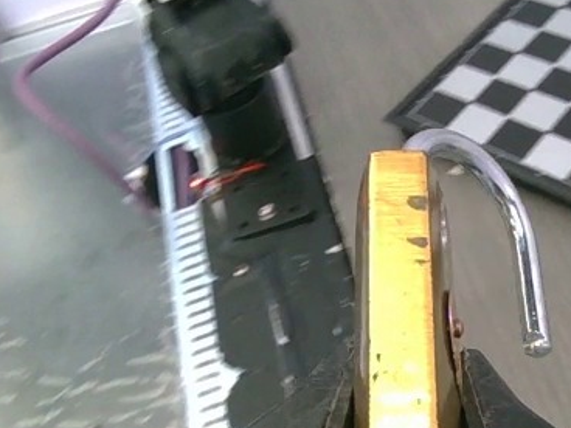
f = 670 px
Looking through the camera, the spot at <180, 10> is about 48.2 centimeters away.
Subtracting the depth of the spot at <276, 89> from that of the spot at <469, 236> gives -15.8 centimeters.
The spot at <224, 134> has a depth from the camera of 54.6 centimeters.
